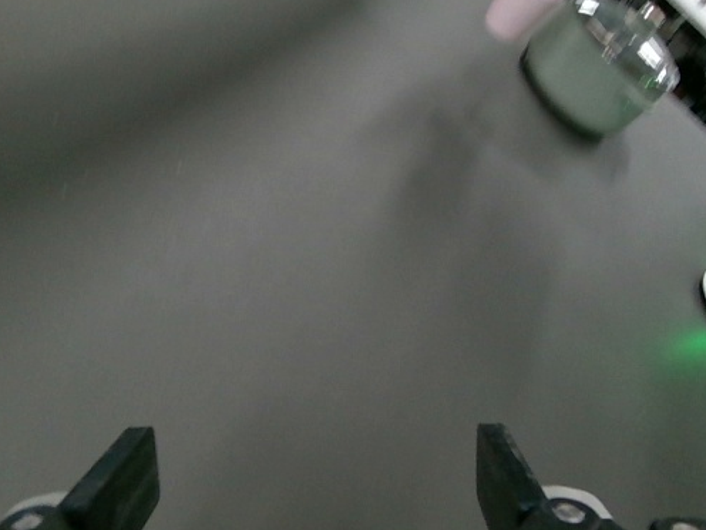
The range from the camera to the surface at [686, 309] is 871 millimetres.
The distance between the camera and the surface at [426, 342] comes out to 566 millimetres.
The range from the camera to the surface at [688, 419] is 729 millimetres.
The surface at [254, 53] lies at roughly 646 millimetres from the camera.
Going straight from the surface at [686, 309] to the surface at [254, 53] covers 757 millimetres.
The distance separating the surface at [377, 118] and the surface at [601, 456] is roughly 476 millimetres.
